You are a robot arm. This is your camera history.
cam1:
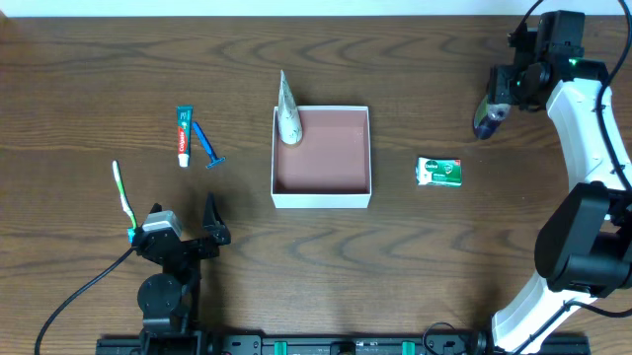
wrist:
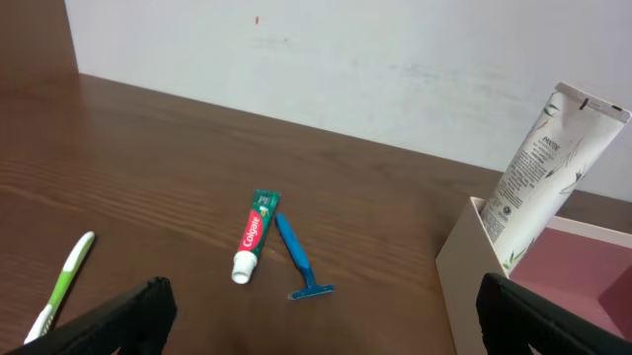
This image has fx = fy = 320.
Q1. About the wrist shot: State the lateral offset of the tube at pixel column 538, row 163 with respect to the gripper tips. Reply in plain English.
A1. The left/right displacement of the tube at pixel column 538, row 163 relative to the tool tip is 6.7 inches right.

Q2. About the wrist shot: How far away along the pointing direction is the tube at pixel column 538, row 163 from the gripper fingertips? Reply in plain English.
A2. Counting only the direction the gripper points, the tube at pixel column 538, row 163 is ahead of the jaw tips by 6.1 inches.

